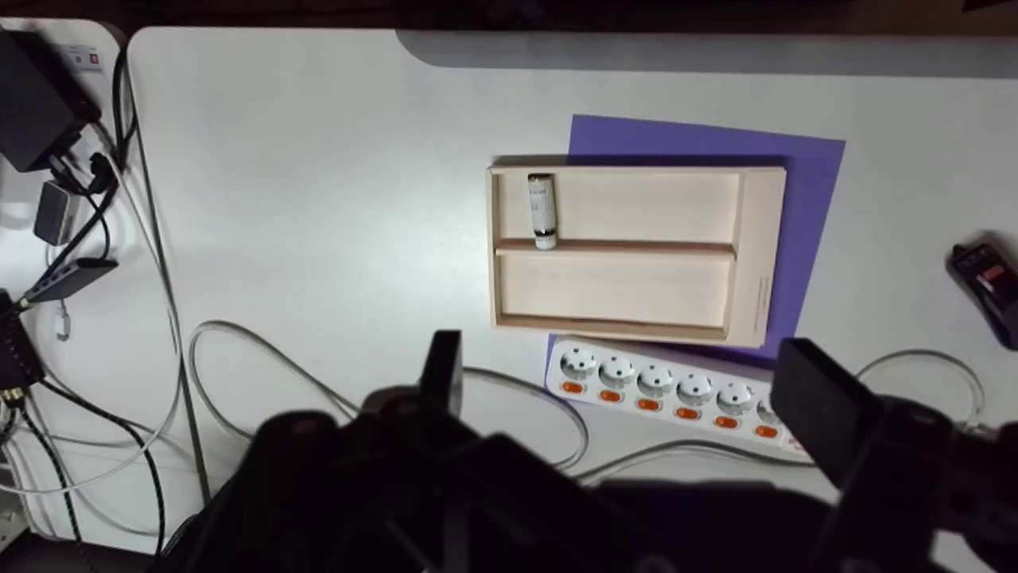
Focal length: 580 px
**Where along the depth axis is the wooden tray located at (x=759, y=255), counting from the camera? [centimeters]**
It's 58.6cm away.

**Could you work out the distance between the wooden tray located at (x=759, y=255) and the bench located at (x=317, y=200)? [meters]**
0.480m or so.

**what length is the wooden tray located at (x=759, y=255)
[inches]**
Somewhere around 11.6in.

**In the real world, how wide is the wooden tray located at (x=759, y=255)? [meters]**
Something like 0.183m.

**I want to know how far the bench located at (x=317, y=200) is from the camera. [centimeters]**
It's about 66.2cm away.

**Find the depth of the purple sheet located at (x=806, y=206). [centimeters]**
Estimated at 57.6cm.

